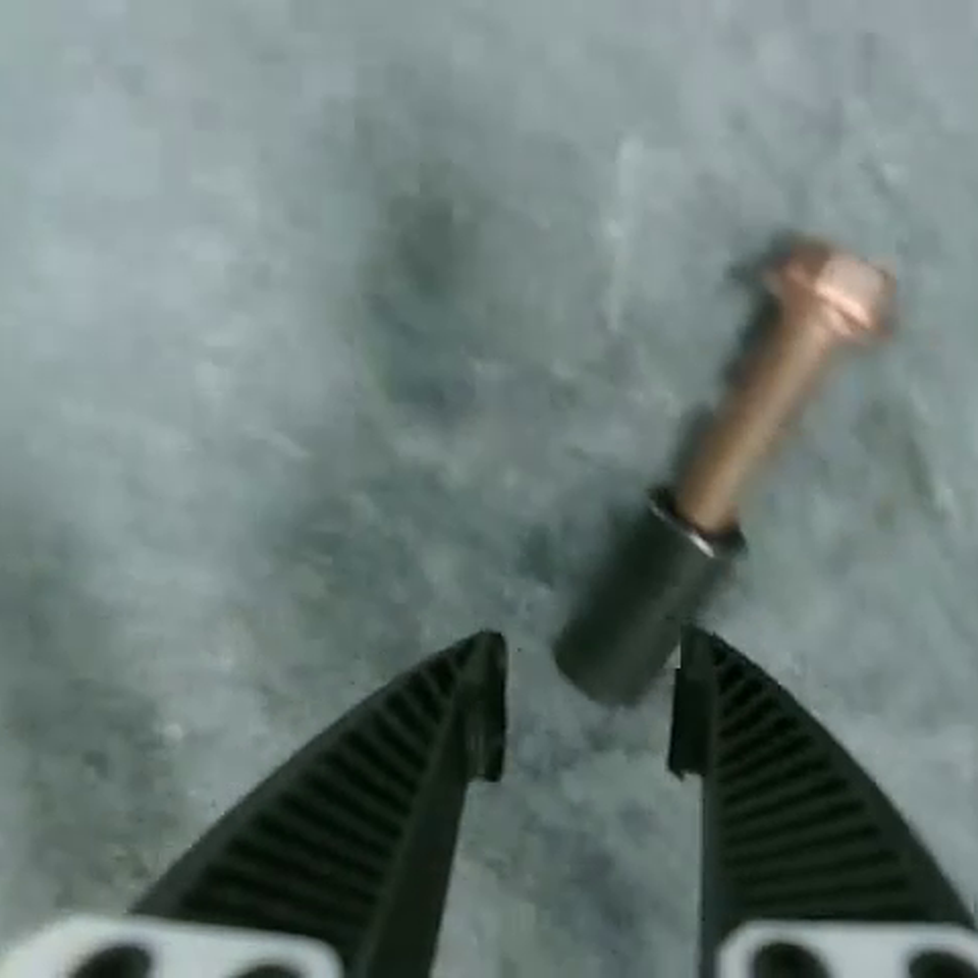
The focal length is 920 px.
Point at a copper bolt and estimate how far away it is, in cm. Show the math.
Position in the image: (832, 294)
Edges: (675, 497), (858, 259)
Span in the image = sqrt((858 - 675)^2 + (497 - 259)^2) = 300 px
Real span: about 4.6 cm
Depth = focal length * real span / span in the image = 920 * 4.6 / 300 = 14.1 cm
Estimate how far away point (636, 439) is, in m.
0.153
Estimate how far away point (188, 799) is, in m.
0.223
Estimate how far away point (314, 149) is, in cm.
17.9
